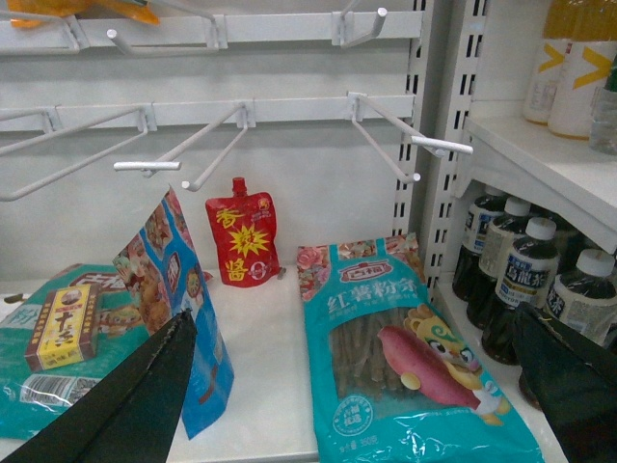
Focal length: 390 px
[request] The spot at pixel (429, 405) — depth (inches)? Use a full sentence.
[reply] The spot at pixel (429, 405) has a depth from the camera of 14.7 inches.
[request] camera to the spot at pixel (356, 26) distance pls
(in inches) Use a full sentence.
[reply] Relative to the camera, the spot at pixel (356, 26) sits at a depth of 18.6 inches.
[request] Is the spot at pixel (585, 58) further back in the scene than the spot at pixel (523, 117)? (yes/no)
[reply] no
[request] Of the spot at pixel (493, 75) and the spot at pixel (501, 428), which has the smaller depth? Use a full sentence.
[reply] Looking at the spot at pixel (493, 75) and the spot at pixel (501, 428), the camera sits closer to the spot at pixel (501, 428).
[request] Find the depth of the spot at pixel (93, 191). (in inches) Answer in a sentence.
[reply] The distance from the camera to the spot at pixel (93, 191) comes out to 23.1 inches.
